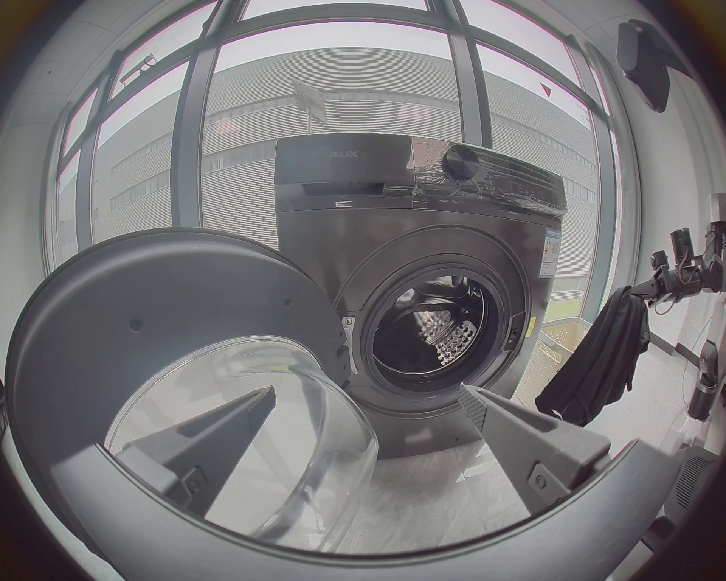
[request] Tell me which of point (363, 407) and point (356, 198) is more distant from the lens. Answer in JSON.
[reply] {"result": "point (363, 407)"}
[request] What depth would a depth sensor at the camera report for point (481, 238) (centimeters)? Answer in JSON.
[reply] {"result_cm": 31.1}
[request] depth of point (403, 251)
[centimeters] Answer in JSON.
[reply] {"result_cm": 31.5}
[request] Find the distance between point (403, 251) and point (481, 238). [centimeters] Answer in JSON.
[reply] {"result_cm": 14.9}
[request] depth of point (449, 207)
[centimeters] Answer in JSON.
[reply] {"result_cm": 28.7}
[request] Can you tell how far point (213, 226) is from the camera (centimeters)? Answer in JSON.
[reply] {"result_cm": 89.3}
